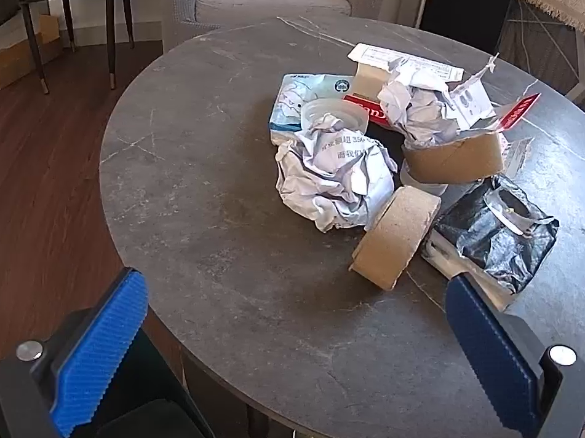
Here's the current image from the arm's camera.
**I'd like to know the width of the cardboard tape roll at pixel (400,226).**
The real-world width of the cardboard tape roll at pixel (400,226) is close to 0.02 metres.

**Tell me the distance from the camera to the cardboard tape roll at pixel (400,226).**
The estimated depth of the cardboard tape roll at pixel (400,226) from the camera is 0.14 metres.

